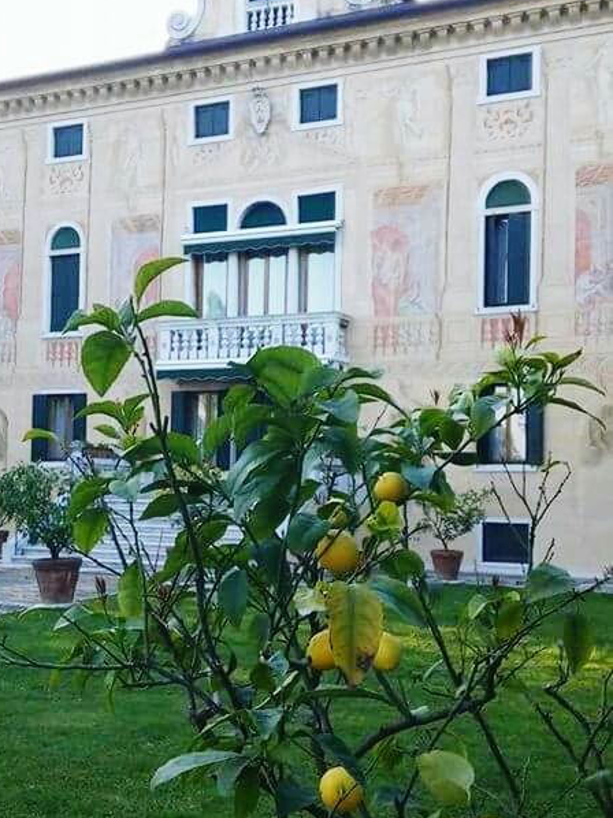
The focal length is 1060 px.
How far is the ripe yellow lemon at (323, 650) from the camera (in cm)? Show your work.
Endpoints: (320, 630), (328, 671)
Real size ≈ 6.0 cm
Size in the image = sqrt((328 - 320)^2 + (671 - 630)^2) = 42 px
Distance = focal length * real size / size in the image = 1060 * 6.0 / 42 = 151.4 cm
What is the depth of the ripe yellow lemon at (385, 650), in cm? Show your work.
Endpoints: (394, 635), (381, 672)
Real size ≈ 6.0 cm
Size in the image = sqrt((394 - 381)^2 + (672 - 635)^2) = 39 px
Distance = focal length * real size / size in the image = 1060 * 6.0 / 39 = 163.1 cm
